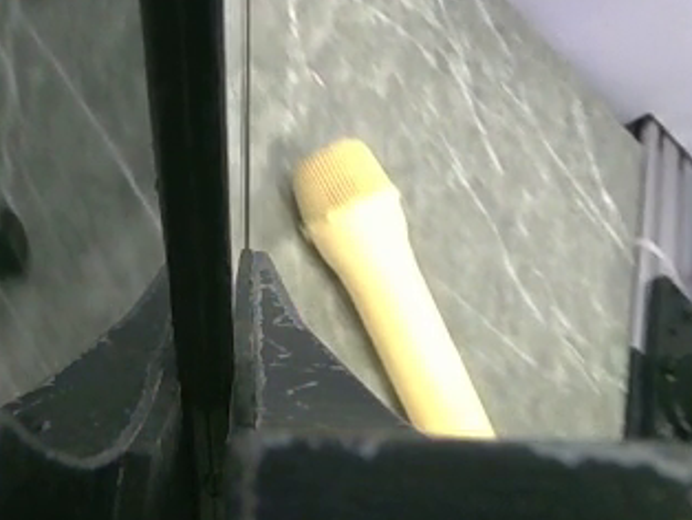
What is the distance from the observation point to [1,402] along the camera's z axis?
0.954 feet

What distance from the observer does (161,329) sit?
4.01 inches

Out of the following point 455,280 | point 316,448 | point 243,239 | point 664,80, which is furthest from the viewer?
point 664,80

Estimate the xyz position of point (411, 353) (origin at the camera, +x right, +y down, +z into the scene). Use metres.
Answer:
(0.029, 0.042, 0.403)

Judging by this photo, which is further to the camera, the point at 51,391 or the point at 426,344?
the point at 426,344

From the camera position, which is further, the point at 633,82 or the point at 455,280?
the point at 633,82

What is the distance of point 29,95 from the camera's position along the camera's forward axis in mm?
344

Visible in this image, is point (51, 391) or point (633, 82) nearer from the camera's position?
point (51, 391)

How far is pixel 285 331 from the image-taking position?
10.5 centimetres

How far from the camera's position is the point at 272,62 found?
1.510 ft

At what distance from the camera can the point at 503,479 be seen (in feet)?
0.11

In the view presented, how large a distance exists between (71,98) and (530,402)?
29.9 centimetres

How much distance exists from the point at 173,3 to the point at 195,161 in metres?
0.01

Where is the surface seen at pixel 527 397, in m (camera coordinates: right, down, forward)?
(0.099, 0.075, 0.499)

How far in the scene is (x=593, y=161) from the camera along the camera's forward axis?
67.7 centimetres

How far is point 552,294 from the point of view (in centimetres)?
55.8

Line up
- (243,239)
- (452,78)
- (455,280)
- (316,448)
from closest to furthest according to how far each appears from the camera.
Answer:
1. (316,448)
2. (243,239)
3. (455,280)
4. (452,78)

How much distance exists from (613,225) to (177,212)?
0.62 metres

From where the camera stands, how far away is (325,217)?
398mm

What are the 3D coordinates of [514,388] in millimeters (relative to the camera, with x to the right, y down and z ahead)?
(91, 69, 494)

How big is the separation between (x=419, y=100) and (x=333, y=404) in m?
0.48

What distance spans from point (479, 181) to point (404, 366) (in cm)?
18.9

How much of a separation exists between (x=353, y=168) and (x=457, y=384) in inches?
4.28
